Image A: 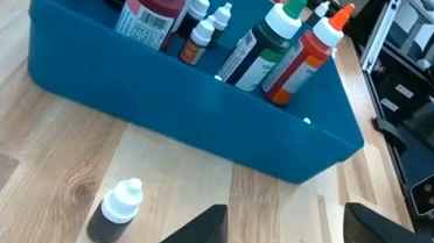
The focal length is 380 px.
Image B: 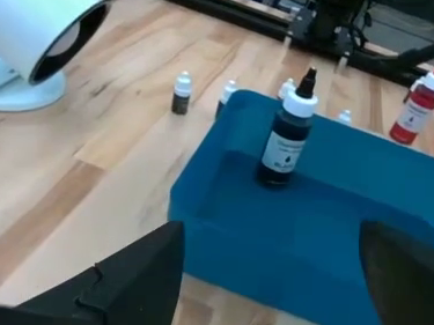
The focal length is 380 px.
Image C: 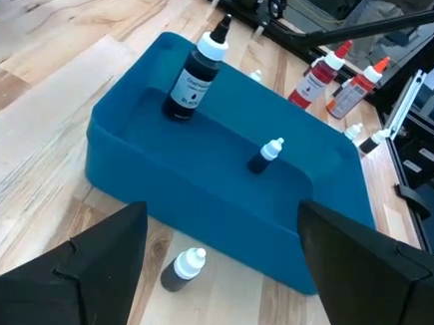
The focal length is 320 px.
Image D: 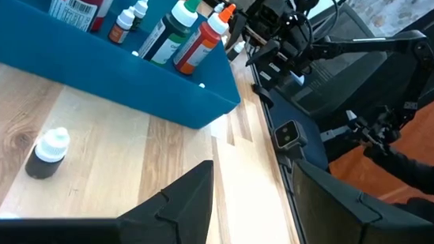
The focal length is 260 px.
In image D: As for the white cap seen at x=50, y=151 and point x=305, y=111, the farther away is point x=305, y=111.
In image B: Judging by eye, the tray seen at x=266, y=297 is 26.5 cm from the camera.
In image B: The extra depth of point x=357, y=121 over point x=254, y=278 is 27.4 cm.
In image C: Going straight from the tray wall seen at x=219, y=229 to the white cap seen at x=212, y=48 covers 17.0 cm.
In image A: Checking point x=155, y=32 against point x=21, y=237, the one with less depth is point x=21, y=237.
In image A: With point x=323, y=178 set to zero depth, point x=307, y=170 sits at -5.3 cm.
